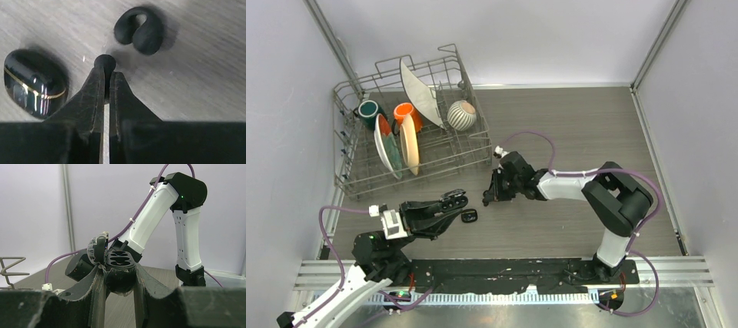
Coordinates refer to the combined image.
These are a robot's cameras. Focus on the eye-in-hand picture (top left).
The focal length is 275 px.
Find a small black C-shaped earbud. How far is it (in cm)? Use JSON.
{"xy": [140, 32], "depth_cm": 13.0}
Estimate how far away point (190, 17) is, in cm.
12.7
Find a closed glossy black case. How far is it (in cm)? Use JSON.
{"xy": [36, 74], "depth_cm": 18.1}
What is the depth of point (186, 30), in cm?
13.0
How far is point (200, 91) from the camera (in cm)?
13.5
